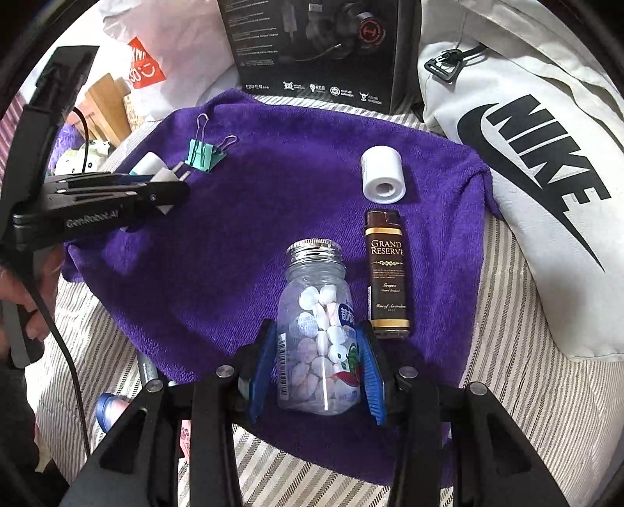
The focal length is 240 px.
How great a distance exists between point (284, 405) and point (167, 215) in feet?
0.586

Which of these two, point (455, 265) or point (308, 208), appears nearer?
point (455, 265)

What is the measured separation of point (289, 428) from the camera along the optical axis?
9.2 centimetres

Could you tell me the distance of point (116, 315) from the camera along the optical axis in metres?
0.108

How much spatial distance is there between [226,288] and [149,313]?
0.218 ft

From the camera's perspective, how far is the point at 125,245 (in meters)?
0.171

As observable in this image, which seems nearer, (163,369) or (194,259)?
(163,369)

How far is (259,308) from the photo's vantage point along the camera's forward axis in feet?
0.450

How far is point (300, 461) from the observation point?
10.1 cm

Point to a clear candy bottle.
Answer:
[318, 332]

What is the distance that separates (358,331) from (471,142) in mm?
159

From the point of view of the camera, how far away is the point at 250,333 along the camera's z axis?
131 millimetres

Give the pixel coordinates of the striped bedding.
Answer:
[507, 390]

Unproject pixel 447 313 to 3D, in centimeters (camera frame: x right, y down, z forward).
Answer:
(6.4, 2.4, 10.4)

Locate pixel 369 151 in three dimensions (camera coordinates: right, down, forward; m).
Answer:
(0.036, -0.079, 0.150)

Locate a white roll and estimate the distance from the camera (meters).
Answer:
(383,174), 0.139 meters

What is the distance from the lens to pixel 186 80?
215mm

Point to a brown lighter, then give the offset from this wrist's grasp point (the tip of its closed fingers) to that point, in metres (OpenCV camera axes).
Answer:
(387, 273), offset (0.038, -0.032, -0.001)

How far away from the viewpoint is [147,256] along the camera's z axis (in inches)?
6.40

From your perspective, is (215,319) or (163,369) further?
(215,319)

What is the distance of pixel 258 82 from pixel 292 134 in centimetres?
14.9
